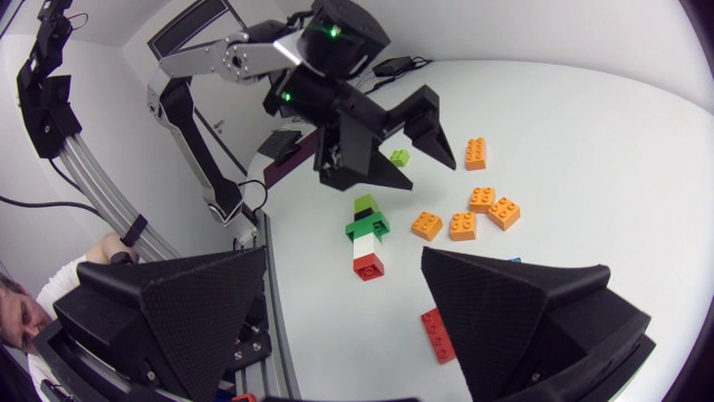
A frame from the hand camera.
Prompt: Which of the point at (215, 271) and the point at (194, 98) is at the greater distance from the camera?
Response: The point at (194, 98) is deeper.

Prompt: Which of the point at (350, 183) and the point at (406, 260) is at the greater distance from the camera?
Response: The point at (406, 260) is deeper.

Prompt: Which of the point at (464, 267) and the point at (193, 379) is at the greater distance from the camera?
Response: The point at (464, 267) is deeper.

